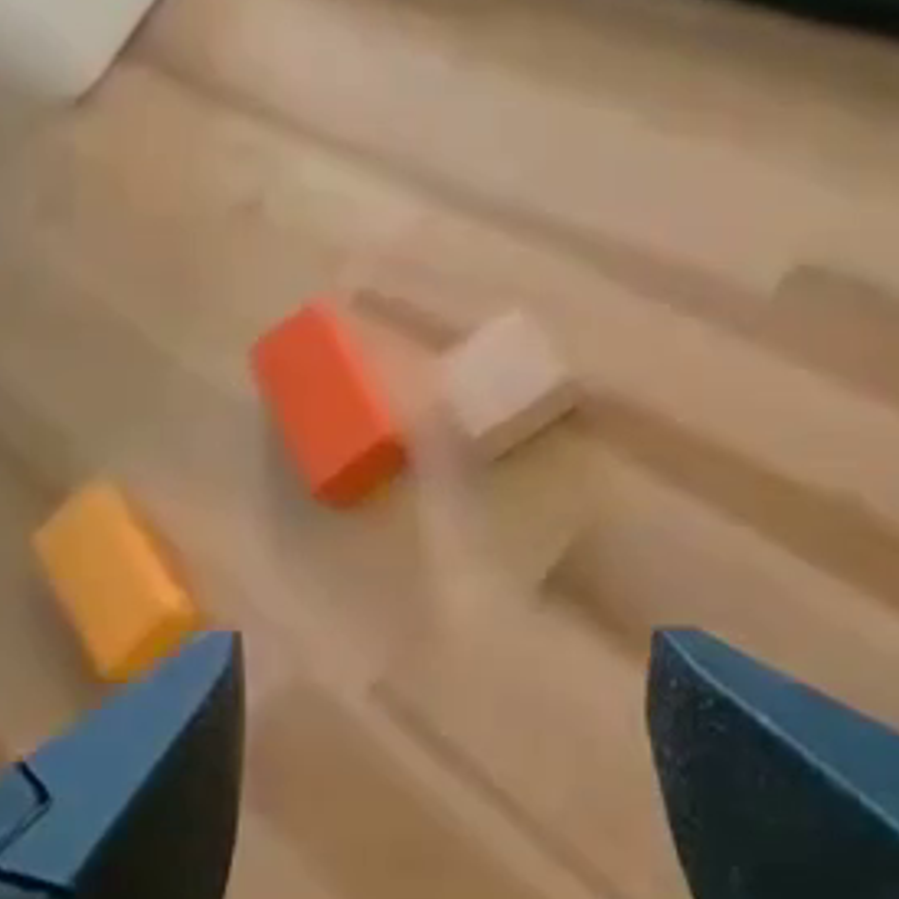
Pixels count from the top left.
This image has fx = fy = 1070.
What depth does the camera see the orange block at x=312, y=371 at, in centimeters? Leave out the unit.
31.7
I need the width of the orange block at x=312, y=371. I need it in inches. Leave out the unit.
1.2
